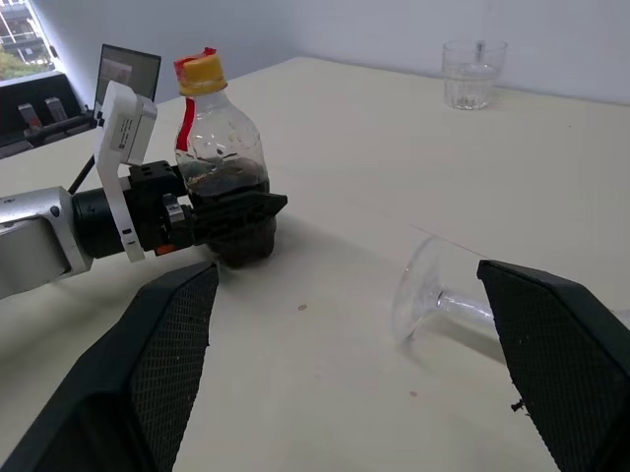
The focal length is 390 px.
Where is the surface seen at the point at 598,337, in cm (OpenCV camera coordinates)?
(4.8, 1.7, 6.3)

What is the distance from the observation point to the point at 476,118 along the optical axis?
0.507 m

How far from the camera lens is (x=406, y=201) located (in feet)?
1.235

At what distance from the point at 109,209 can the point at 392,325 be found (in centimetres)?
20.3

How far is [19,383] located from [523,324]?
305mm

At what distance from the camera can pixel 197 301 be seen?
0.283 ft

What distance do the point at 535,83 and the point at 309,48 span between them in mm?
441

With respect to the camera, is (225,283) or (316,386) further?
(225,283)

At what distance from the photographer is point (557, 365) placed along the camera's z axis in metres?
0.072

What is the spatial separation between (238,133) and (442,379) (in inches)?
8.16

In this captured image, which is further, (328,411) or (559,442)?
(328,411)

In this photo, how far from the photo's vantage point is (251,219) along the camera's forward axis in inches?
11.59

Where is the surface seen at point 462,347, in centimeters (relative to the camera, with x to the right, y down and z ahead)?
(9.6, 7.0, 24.2)

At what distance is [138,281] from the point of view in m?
0.319

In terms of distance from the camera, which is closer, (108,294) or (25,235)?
(25,235)

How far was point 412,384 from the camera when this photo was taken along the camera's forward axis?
226mm

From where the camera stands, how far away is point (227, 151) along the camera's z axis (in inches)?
10.70

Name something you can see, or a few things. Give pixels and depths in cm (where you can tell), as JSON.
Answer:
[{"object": "wine glass", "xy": [438, 295]}, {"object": "upright bottle", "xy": [219, 172], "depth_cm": 27.3}]
